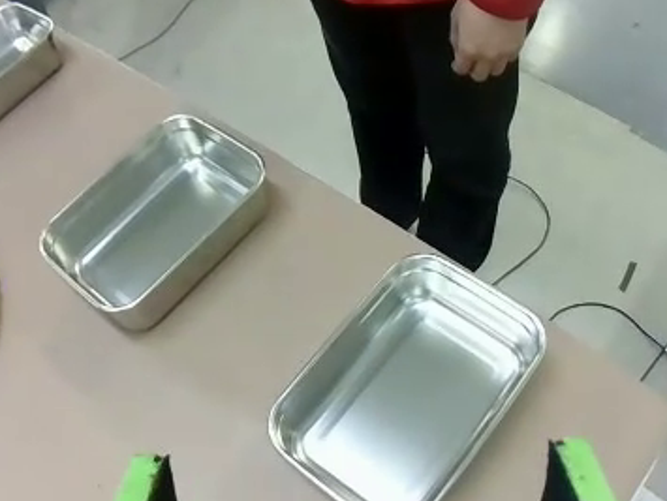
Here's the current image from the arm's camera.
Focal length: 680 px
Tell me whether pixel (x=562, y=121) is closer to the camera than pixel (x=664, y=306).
no

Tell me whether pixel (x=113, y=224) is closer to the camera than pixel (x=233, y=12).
yes

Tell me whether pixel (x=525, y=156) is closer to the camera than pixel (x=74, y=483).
no

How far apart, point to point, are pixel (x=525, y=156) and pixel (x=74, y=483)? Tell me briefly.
A straight line from pixel (x=525, y=156) to pixel (x=74, y=483) would be 1.50 metres long.

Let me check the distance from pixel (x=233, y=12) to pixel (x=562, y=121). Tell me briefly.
The segment joining pixel (x=233, y=12) and pixel (x=562, y=121) has a length of 1.15 metres.

